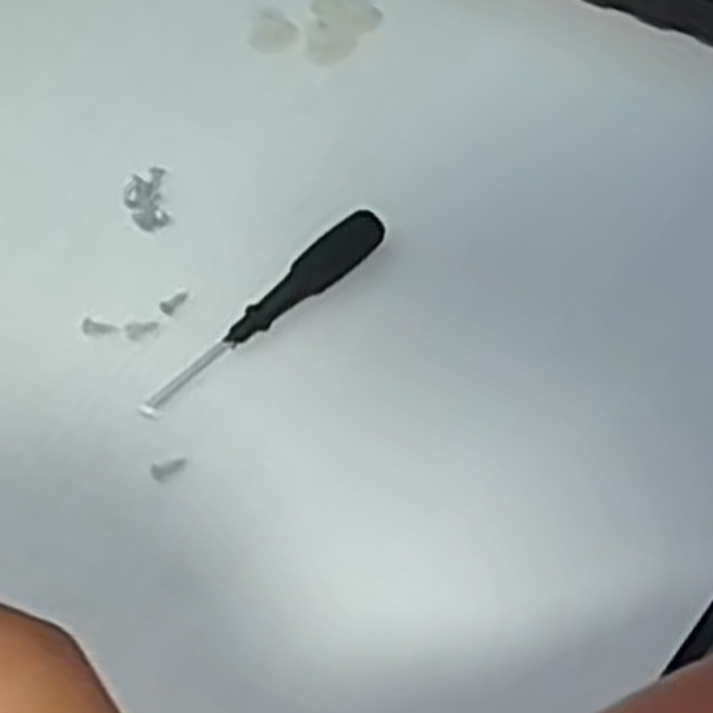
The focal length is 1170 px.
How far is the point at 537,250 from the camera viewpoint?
67.5cm

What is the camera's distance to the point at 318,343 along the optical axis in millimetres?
472

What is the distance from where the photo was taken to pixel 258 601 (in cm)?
41.6

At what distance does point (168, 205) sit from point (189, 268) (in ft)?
0.135

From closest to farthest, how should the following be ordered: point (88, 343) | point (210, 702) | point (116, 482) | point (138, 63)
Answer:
1. point (210, 702)
2. point (116, 482)
3. point (88, 343)
4. point (138, 63)

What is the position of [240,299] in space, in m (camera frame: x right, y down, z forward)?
(-0.048, -0.024, 0.491)

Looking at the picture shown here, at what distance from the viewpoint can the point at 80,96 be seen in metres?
0.599

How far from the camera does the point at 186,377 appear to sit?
469 mm

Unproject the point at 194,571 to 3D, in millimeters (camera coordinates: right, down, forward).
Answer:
(-55, 73, 421)

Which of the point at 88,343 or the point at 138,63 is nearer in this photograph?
the point at 88,343

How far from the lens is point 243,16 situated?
60.4 centimetres

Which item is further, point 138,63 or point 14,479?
point 138,63

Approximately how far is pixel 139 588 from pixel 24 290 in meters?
0.161

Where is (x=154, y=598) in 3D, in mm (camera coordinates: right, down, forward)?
(-68, 81, 417)

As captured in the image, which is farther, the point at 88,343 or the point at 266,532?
the point at 88,343

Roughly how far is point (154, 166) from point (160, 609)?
22.2 centimetres

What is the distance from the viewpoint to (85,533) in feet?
1.434

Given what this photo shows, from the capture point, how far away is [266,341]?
47.0 centimetres

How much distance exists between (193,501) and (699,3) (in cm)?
30.6

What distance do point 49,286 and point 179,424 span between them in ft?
0.340

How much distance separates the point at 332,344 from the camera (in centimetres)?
47.3

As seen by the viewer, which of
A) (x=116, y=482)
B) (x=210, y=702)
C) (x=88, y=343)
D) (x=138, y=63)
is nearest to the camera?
(x=210, y=702)

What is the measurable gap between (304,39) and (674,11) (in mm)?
184
